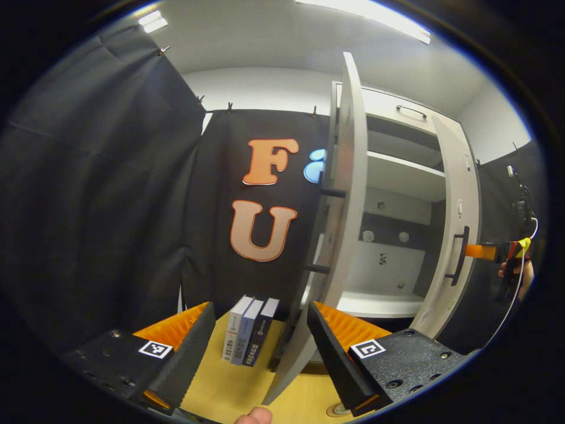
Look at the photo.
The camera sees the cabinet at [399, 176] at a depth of 0.548 m.
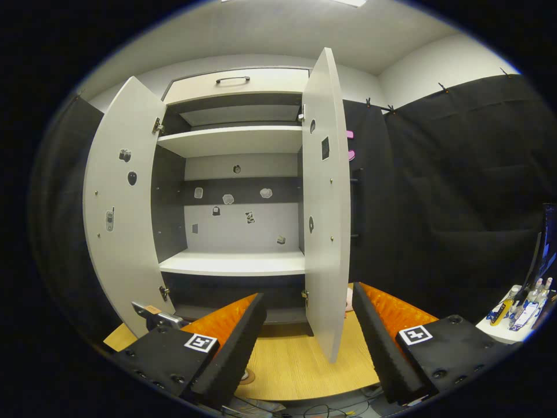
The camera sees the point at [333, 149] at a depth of 0.251 m.
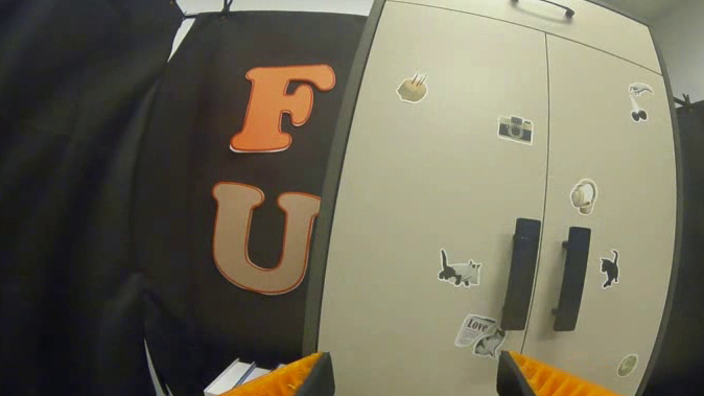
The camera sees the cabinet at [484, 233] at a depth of 0.366 m.
